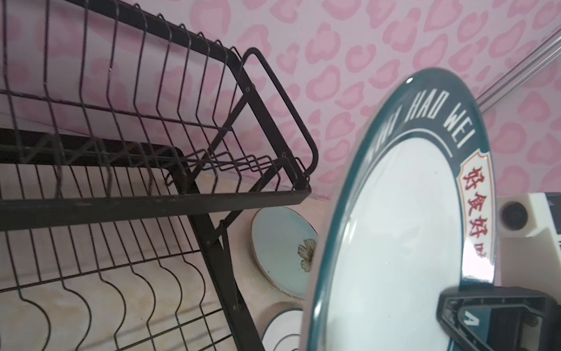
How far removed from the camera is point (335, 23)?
0.497m

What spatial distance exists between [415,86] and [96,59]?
0.451 meters

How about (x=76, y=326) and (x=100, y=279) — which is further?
(x=100, y=279)

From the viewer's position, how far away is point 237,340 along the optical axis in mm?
386

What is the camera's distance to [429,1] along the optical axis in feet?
1.694

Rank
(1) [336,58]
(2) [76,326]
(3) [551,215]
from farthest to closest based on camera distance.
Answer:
(1) [336,58], (2) [76,326], (3) [551,215]

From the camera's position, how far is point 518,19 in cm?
59.3

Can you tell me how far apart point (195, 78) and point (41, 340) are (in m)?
0.377

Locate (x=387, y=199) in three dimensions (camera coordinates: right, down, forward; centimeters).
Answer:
(5.0, 1.1, 13.6)

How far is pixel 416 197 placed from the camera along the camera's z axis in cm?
15.6

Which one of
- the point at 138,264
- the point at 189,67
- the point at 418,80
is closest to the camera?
the point at 418,80

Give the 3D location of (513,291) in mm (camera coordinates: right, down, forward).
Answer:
(162, 75, 189)

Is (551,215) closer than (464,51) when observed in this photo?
Yes

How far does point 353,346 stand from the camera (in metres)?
0.114

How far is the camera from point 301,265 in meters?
0.590

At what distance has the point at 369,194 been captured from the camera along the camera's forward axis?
0.401ft

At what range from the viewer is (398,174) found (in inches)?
5.52

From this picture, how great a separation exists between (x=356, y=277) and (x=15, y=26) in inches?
18.77

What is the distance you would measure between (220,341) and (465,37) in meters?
0.676

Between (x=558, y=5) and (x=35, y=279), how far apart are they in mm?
958

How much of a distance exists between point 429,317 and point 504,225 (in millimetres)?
115

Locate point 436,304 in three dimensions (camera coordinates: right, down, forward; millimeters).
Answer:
(101, 78, 178)

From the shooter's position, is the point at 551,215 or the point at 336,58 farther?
the point at 336,58
